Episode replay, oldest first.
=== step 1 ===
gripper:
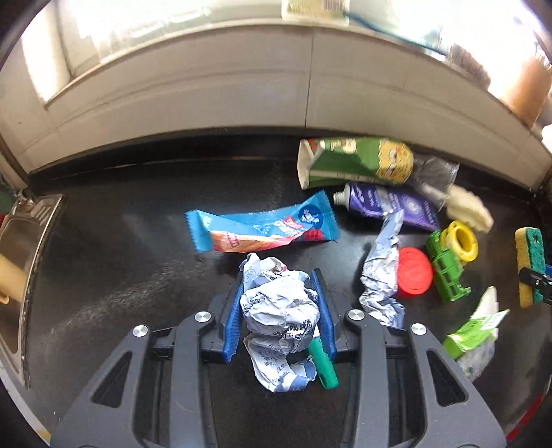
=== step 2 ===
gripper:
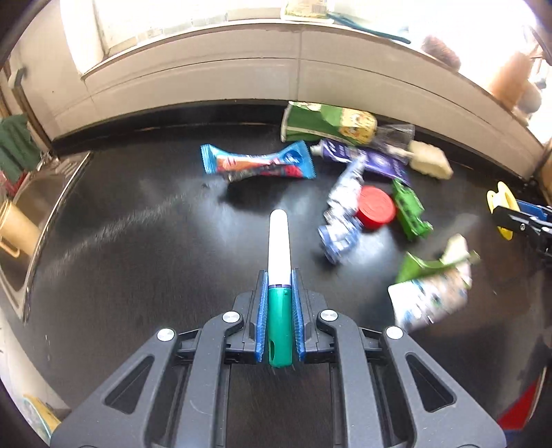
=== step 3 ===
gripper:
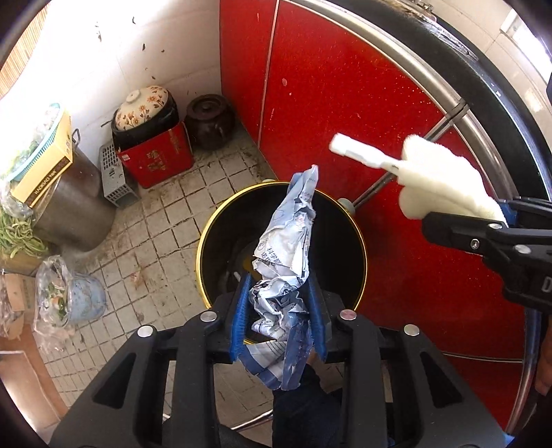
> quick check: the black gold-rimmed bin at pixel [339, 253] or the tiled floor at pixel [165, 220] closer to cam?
the black gold-rimmed bin
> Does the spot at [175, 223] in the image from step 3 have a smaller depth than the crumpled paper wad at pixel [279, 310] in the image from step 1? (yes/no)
no
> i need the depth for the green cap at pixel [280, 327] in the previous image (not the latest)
102 millimetres
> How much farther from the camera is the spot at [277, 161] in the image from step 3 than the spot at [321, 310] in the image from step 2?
586 millimetres
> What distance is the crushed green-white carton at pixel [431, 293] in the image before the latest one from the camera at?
149 millimetres
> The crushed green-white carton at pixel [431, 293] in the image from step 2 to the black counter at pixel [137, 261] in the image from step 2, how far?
303 millimetres
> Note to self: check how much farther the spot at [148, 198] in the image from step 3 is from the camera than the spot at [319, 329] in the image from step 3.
714 millimetres
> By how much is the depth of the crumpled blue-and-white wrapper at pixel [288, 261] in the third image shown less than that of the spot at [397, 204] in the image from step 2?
109 millimetres
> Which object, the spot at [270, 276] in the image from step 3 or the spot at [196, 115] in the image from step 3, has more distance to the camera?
the spot at [196, 115] in the image from step 3
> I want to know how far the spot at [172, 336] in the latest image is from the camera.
68 millimetres
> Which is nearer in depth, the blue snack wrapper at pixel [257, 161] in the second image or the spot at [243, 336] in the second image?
the spot at [243, 336] in the second image
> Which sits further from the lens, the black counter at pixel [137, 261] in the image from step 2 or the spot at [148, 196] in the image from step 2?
the spot at [148, 196] in the image from step 2
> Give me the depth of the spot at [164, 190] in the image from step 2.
252 millimetres
